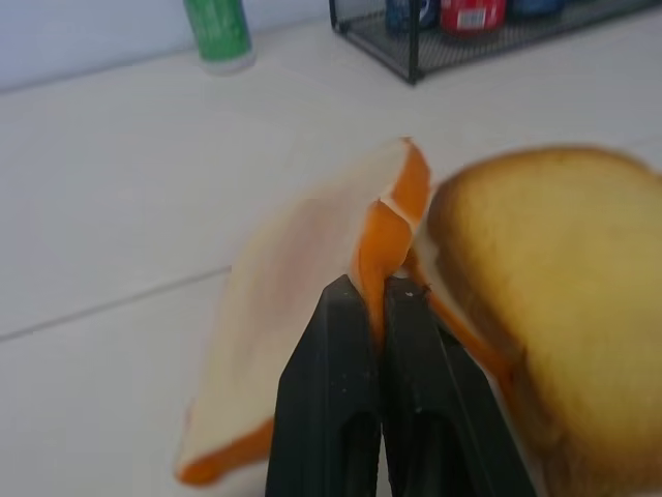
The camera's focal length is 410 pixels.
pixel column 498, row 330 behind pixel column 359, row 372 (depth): 6.4 cm.
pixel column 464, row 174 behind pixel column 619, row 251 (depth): 4.6 cm.
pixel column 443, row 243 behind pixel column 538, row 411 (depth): 4.8 cm.
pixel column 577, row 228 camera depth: 14.7 cm.
